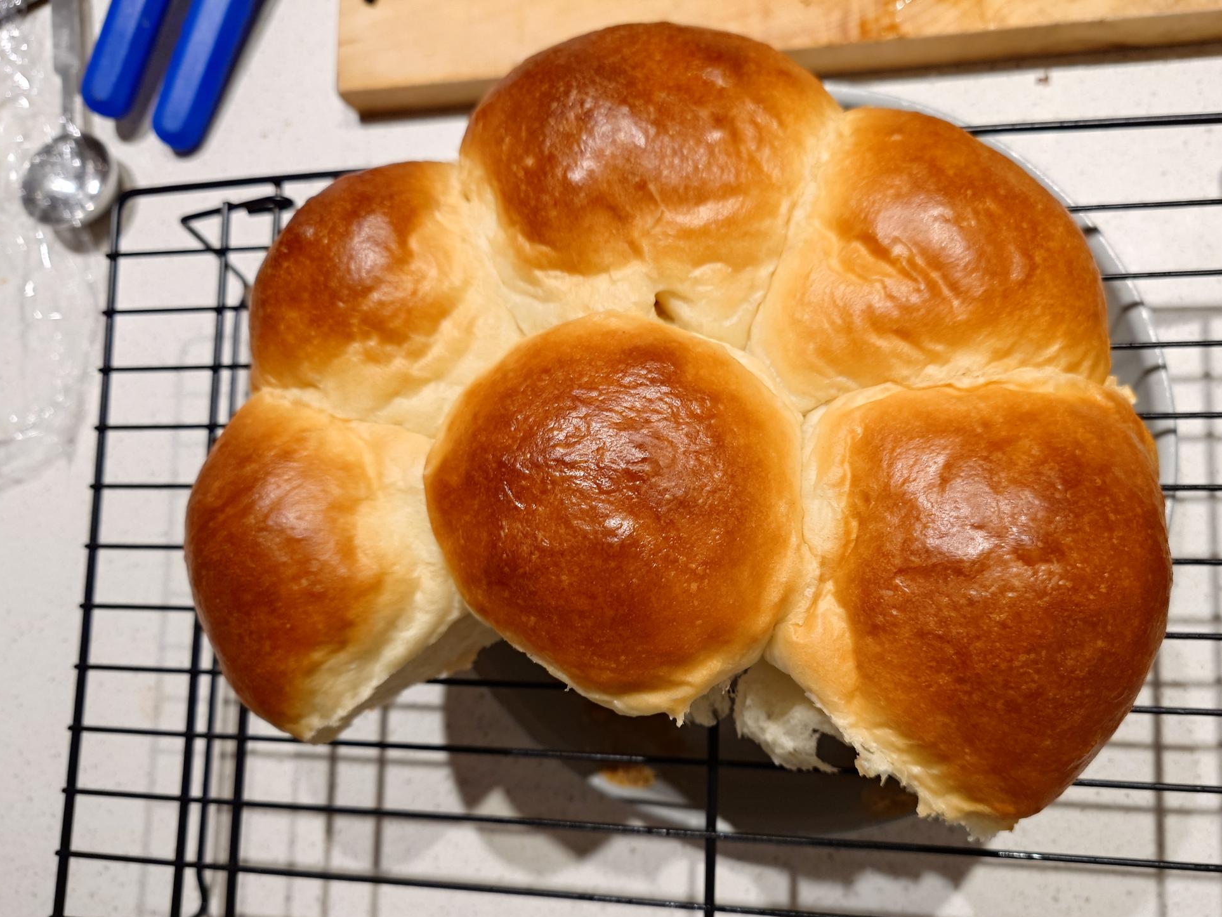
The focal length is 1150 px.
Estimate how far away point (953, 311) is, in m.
0.256
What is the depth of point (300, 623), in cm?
27.5
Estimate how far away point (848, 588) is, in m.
0.254
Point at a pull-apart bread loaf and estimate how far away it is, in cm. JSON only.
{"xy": [682, 446], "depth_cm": 25.0}
